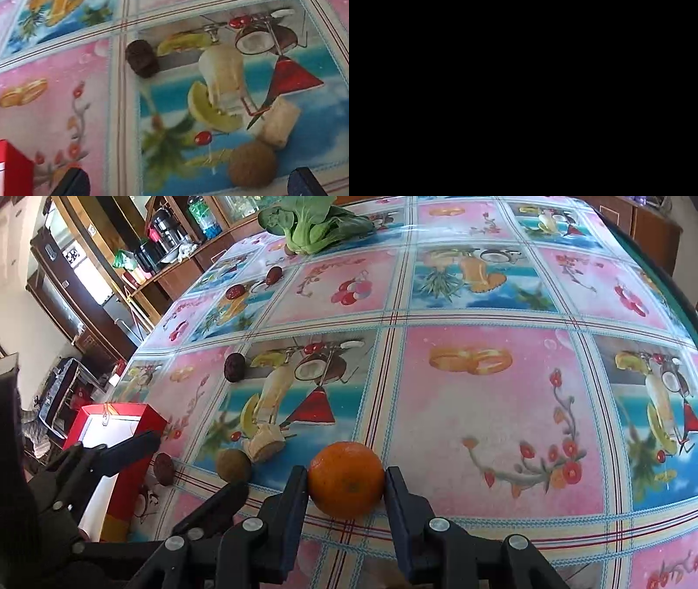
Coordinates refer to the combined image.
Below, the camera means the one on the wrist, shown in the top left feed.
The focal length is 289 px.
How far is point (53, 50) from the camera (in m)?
0.221
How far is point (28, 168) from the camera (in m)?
0.153
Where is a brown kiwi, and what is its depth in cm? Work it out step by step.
Location: (251, 164)
Endpoints: (228, 163), (278, 163)
Size in the image = 278 - 228 = 50 px
Real size ≈ 2.2 cm
Distance = focal length * real size / size in the image = 289 * 2.2 / 50 = 12.7 cm
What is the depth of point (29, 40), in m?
0.240
